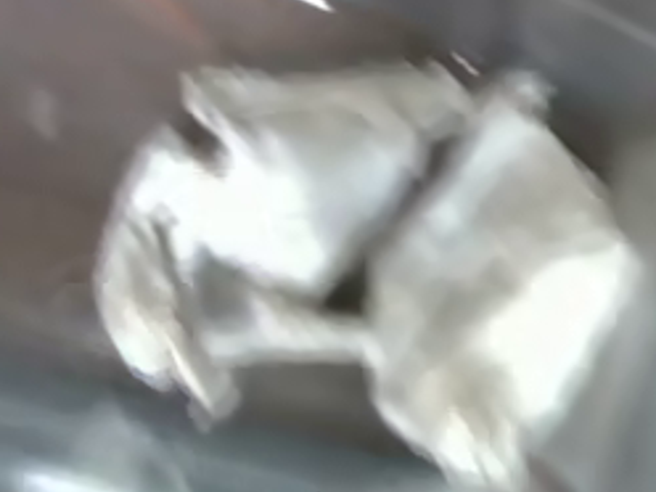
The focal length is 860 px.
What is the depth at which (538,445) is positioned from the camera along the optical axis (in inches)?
7.66

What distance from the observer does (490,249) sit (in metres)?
0.210

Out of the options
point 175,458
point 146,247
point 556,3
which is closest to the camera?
point 556,3

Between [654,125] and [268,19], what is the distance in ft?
0.363

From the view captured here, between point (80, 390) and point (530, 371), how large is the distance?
0.117 metres

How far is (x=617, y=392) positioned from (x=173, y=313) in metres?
0.106

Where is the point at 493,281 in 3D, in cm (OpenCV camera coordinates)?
(4.0, 0.9, 20.6)

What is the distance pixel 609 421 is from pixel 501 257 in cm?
4.8

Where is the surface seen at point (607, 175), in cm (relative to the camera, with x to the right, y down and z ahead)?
(7.9, -2.0, 23.7)

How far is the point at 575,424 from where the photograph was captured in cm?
19.3

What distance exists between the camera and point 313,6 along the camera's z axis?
0.251 metres

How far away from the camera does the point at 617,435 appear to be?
18.1 cm

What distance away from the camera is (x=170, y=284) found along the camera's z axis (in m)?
0.216

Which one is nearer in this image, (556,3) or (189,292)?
(556,3)

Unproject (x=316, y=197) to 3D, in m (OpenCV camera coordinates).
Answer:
(-0.002, -0.011, 0.206)

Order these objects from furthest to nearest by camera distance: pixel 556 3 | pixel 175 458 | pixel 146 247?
pixel 175 458 → pixel 146 247 → pixel 556 3

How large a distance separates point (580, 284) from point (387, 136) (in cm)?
5.9

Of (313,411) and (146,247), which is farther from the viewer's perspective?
(313,411)

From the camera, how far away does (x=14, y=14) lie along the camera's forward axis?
0.246 m

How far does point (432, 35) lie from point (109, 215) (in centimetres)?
10.0

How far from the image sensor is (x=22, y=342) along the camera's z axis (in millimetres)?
242

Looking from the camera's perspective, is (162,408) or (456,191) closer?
(456,191)

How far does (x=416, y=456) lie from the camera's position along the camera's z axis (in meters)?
0.243
